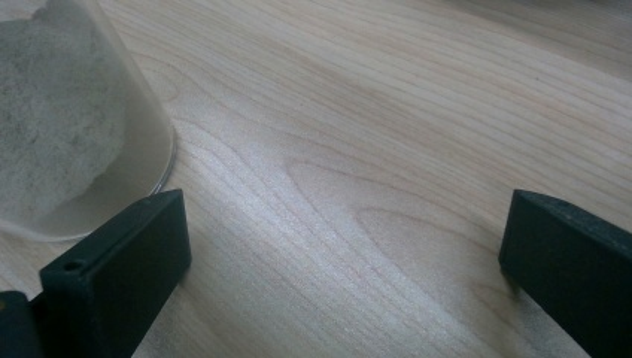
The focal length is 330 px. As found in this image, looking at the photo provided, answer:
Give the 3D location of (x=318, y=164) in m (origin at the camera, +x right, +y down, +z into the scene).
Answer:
(0.001, -0.005, 0.119)

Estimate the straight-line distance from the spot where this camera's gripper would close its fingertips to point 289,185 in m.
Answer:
0.019

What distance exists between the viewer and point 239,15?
0.160m

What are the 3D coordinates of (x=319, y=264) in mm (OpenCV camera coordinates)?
(1, 28, 104)

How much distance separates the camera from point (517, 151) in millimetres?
121

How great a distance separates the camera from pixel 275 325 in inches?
3.80

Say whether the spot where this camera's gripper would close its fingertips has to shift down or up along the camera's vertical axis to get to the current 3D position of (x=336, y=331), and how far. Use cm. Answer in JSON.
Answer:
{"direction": "down", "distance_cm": 3.8}

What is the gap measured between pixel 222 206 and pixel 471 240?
0.085 m

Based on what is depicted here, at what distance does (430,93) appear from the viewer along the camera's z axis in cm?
13.4

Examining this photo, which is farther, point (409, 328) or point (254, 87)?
point (254, 87)

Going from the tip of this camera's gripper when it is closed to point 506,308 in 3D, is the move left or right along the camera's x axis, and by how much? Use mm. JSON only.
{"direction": "right", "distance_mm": 48}

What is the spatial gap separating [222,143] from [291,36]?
64 millimetres

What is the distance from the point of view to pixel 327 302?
9.9 cm

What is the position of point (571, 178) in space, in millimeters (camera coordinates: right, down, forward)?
(92, 0, 115)

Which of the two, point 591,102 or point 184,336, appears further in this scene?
point 591,102

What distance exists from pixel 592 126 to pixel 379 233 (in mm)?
96

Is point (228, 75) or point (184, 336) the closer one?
point (184, 336)

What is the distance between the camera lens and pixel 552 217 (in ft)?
0.224

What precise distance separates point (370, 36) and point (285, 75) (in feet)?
0.148

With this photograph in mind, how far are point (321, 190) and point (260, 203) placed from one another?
0.022m

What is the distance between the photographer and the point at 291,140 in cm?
12.4

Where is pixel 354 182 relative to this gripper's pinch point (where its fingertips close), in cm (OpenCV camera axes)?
(0.5, -0.5, 0.4)

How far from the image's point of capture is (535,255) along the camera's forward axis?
7.3 cm

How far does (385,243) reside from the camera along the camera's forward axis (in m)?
0.106

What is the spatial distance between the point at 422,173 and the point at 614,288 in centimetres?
6.4
